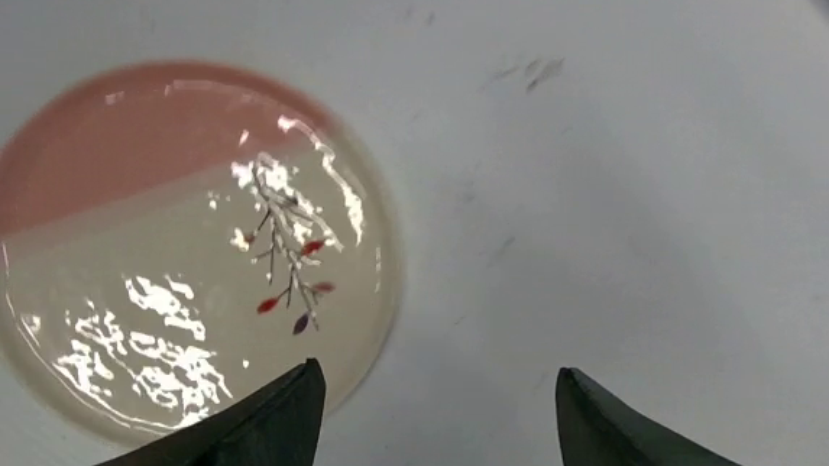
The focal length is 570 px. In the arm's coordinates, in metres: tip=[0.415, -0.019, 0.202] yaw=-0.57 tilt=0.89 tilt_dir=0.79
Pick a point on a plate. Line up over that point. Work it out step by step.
Plate: pixel (197, 226)
Spot straight below the gripper: (373, 334)
Error right in the image: about -0.094 m
Error up in the image: about 0.058 m
Image right, in the arm's axes = (cos(yaw), sin(yaw)) = (cos(-0.57), sin(-0.57)) = (0.842, -0.540)
Image up, in the arm's axes = (-sin(yaw), cos(yaw)) = (0.540, 0.842)
Move = error right * image right + error up * image up = -0.094 * (0.842, -0.540) + 0.058 * (0.540, 0.842) = (-0.048, 0.100) m
Target = tip + move = (0.415, -0.019) + (-0.048, 0.100) = (0.367, 0.081) m
Length of the move = sqrt((-0.048)^2 + 0.100^2) = 0.111 m
Lined up before the move (within 0.02 m)? 0.111 >= 0.02, so no
